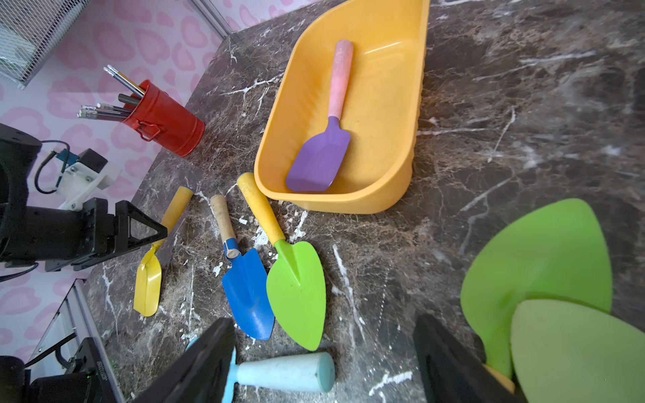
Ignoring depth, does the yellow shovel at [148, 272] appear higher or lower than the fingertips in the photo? Higher
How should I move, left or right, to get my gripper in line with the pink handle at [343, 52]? Right
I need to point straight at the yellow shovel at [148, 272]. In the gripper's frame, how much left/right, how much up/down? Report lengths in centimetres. Left by 27.3 cm / down by 16.4 cm
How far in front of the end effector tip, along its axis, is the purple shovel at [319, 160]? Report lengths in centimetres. 20.1 cm
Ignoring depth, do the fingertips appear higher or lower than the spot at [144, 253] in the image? Lower
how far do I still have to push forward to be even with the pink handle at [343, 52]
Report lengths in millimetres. 275 mm
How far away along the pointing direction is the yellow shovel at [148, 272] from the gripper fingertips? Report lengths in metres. 0.208 m
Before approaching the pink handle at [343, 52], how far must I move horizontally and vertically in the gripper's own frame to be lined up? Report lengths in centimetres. Right by 2.8 cm / up by 11.8 cm
